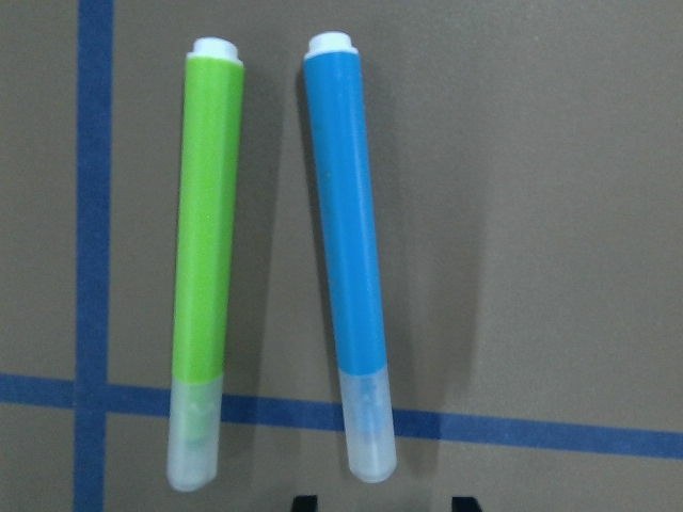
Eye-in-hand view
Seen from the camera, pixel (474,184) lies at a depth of 152 millimetres.
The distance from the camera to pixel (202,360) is 144 millimetres.
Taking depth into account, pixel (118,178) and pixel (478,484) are 155 millimetres apart.
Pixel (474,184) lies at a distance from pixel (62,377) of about 145 millimetres.
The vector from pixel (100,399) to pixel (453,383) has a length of 115 millimetres.
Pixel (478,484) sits 170 millimetres from the camera.
